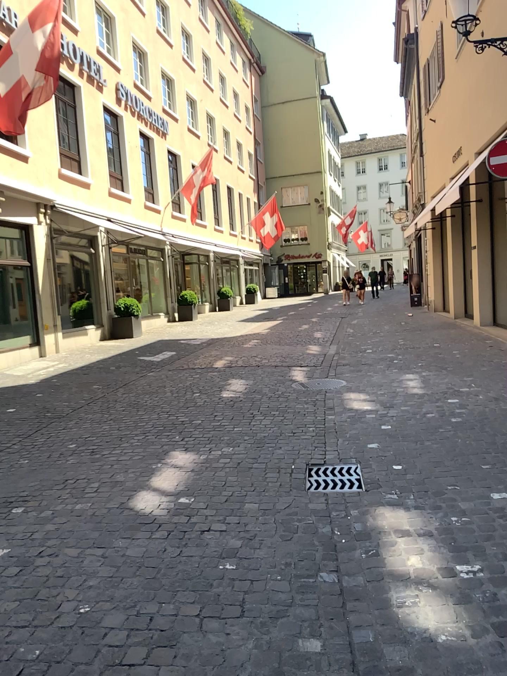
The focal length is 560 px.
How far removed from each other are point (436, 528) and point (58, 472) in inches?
106

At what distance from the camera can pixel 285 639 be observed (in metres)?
2.11

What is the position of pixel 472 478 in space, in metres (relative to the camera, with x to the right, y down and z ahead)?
(1.39, 0.91, 3.60)

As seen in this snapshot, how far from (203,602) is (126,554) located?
62 cm

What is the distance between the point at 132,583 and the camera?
2.54 metres

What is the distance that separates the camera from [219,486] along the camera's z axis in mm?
3750

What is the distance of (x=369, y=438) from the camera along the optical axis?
183 inches

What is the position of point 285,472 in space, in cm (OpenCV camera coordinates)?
(22, 96, 397)

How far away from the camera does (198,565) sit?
2680 millimetres

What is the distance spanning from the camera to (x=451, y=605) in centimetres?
225

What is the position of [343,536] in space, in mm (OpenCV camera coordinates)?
(463, 1043, 2941)

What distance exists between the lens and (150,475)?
401cm

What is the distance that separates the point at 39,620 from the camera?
7.48 feet

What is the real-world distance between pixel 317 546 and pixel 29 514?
1781mm

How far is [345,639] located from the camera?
6.87 ft
